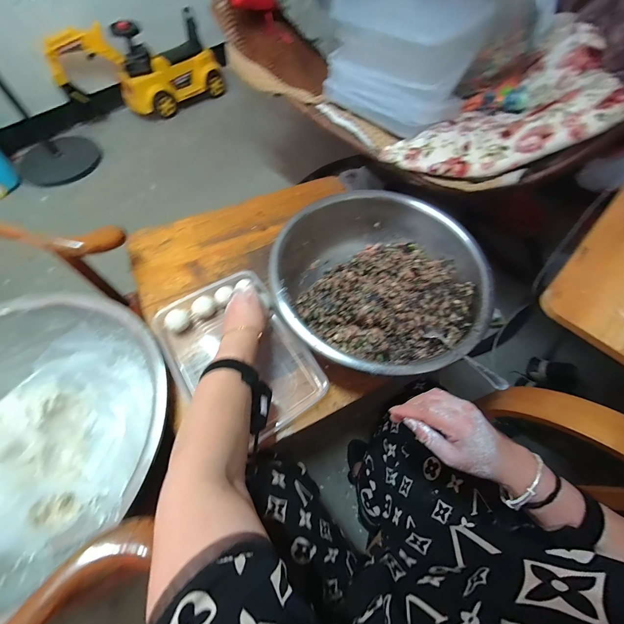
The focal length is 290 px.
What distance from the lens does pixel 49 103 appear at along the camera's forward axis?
4.935 feet

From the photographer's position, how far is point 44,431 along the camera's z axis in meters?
0.533

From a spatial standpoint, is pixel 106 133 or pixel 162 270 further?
pixel 106 133

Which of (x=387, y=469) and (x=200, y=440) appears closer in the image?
(x=200, y=440)

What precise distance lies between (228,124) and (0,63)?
968 mm

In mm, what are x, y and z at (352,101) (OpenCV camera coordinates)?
(118, -617, 860)

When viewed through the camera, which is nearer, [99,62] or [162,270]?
[162,270]

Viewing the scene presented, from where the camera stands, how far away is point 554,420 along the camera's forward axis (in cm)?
49.3

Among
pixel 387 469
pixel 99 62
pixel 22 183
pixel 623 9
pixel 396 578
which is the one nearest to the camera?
pixel 396 578

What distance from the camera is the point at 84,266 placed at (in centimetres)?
60.2

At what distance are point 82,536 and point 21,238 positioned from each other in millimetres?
550

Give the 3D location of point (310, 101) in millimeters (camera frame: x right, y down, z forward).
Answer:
(-5, -675, 943)

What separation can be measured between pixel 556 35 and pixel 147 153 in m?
1.794

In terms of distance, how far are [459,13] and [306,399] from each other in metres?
1.161

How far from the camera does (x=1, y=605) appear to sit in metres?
0.396

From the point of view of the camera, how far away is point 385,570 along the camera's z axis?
0.892 feet

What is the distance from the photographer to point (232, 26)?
3.301 ft

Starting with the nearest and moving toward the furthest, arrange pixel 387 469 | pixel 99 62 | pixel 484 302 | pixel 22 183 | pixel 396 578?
pixel 396 578 → pixel 484 302 → pixel 387 469 → pixel 22 183 → pixel 99 62

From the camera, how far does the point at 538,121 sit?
58.2 cm

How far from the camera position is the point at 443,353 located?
18.12 inches

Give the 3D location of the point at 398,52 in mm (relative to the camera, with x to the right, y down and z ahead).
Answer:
(262, -784, 888)

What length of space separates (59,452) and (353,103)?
1096mm

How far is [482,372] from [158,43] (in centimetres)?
229.1
